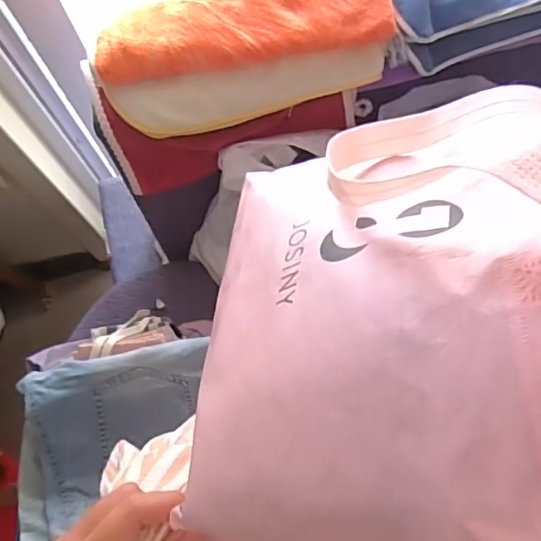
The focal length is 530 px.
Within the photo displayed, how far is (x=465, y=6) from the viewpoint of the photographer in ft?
2.246

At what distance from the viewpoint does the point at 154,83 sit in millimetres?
672

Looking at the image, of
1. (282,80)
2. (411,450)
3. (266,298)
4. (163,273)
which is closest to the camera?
(411,450)

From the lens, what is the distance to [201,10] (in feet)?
2.217

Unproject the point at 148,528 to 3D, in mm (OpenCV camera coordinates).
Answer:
(-66, 139, 285)

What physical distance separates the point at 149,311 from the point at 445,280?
62.5 centimetres

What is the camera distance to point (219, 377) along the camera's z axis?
0.977 ft

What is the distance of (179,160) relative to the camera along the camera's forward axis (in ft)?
2.423

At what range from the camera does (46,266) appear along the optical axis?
1369mm

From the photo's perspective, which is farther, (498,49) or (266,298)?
(498,49)

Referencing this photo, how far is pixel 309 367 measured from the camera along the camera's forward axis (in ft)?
0.831

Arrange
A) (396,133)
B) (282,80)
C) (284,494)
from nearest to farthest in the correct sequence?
(284,494), (396,133), (282,80)

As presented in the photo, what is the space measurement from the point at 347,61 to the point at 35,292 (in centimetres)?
100.4

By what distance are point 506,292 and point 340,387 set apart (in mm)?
81

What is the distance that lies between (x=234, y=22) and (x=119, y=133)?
0.198 meters

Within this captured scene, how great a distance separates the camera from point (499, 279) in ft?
0.703

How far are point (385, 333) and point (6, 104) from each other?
2.839 ft

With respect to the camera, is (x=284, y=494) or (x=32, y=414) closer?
(x=284, y=494)

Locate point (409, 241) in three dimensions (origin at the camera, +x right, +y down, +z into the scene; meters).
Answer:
(0.070, -0.014, 0.264)

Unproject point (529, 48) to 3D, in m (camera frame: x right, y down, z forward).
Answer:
(0.351, -0.300, 0.717)

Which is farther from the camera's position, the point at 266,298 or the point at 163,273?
the point at 163,273

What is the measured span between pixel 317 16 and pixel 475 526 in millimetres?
628

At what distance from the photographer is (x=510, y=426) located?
186 mm
